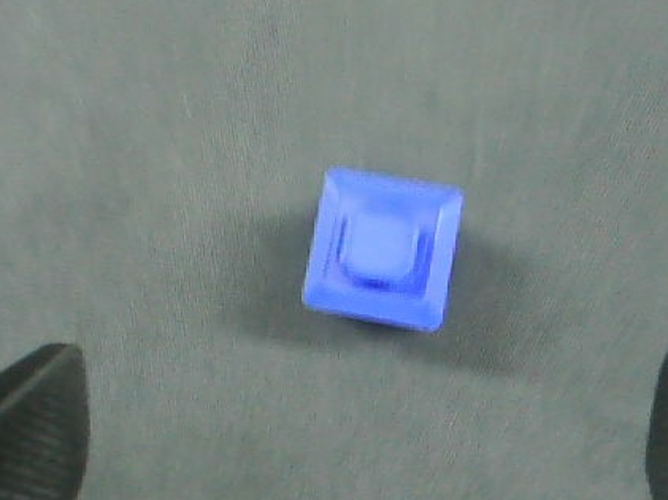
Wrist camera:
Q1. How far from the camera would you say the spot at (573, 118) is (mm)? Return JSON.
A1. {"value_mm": 320}

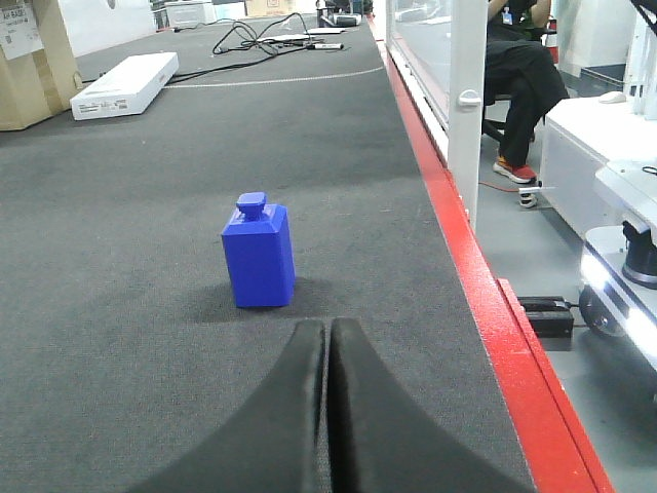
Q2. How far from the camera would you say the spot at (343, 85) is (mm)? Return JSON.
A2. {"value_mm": 1171}

